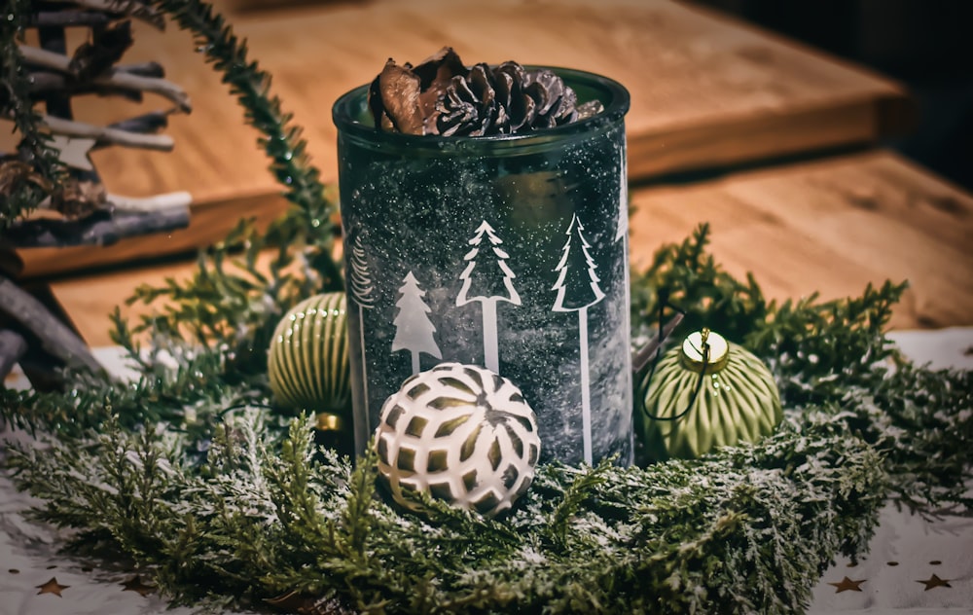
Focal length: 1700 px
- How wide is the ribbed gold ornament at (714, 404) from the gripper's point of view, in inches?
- ~2.0 inches
